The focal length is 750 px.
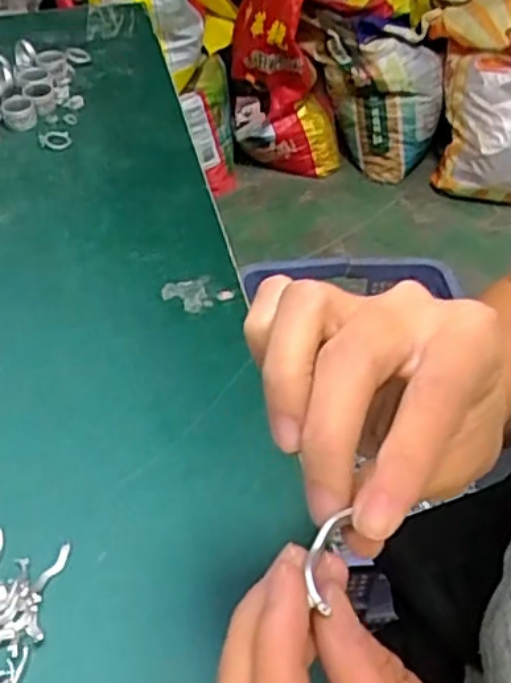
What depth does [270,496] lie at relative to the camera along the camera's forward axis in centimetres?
38.5

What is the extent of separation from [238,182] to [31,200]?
54.40 inches

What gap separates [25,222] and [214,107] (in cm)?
133.8

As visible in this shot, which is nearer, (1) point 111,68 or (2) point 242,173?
(1) point 111,68

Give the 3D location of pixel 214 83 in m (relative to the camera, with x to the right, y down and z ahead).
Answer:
(-0.099, -0.621, 1.785)

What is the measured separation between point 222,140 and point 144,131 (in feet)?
4.107

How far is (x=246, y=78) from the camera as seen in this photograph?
175.1cm

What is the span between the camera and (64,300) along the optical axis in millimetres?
481

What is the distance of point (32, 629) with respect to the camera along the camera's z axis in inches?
13.16

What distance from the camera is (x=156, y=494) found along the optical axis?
386 millimetres

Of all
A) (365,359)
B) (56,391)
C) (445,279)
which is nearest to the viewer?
(365,359)

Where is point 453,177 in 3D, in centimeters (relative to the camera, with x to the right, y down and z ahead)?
(47.7, -39.5, 180.0)

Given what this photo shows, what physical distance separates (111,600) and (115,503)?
0.164ft

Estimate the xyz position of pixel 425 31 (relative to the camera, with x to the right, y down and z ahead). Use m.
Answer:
(0.414, -0.755, 1.802)

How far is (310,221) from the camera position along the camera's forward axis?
1784 millimetres

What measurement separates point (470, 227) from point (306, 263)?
2.249 feet

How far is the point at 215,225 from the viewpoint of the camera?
0.542m

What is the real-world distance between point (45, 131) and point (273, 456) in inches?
14.57

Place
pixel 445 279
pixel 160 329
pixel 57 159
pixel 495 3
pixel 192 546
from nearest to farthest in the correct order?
pixel 192 546
pixel 160 329
pixel 57 159
pixel 445 279
pixel 495 3

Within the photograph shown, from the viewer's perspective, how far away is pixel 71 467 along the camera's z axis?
1.298ft

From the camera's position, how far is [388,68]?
1775 mm

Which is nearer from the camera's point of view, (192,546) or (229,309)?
(192,546)

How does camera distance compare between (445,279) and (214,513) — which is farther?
(445,279)
